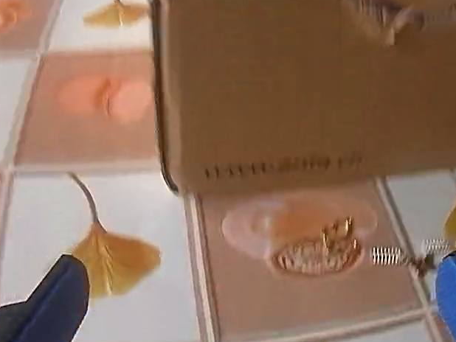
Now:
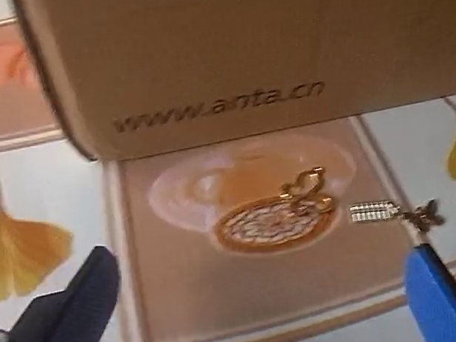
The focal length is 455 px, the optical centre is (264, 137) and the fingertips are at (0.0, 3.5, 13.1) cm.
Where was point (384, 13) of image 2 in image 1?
[417, 113]
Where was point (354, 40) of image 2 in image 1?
[391, 129]
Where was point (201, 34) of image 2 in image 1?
[286, 119]
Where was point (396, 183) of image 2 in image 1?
[405, 235]
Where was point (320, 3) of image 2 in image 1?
[373, 105]
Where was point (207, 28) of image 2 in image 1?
[291, 115]
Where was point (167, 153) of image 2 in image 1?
[236, 194]
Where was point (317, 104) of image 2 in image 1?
[355, 169]
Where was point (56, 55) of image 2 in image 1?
[176, 122]
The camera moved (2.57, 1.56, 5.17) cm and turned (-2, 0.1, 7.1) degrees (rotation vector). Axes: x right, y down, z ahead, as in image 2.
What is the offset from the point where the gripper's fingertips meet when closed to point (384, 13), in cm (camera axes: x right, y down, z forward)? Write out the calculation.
Match in image 1: (417, 113)
Lens distortion: too large to triangulate
Estimated depth ≈ 14.4 cm
Right of the camera ≈ 4.0 cm
Down from the camera ≈ -4.1 cm
From the fingertips = (right, down, depth) − fingertips = (4.0, -4.1, 14.4) − (0.0, 3.5, 13.1) = (4.0, -7.6, 1.3) cm
Between the fingers? no
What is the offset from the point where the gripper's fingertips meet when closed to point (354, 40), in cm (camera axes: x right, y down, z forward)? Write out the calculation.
Match in image 1: (391, 129)
Lens distortion: small
With the camera's turn undone = (391, 129) rotated by (2, -0.1, -7.1) degrees = (387, 98)
Disparity in y = 98 − 40 = 58 px
Pixels from centre = 98 − 137 = -39 px
Depth = (focal length × move down − pixels from centre × move ahead) ÷ disparity = (455 × 1.56 − (-39) × 5.17) ÷ 58 = (709.8 − (-201.63)) ÷ 58 = 911.43 ÷ 58 = 15.7 cm
Right of the camera ≈ 3.2 cm
Down from the camera ≈ -3.5 cm
From the fingertips = (right, down, depth) − fingertips = (3.2, -3.5, 15.7) − (0.0, 3.5, 13.1) = (3.2, -7.0, 2.6) cm
Between the fingers? no
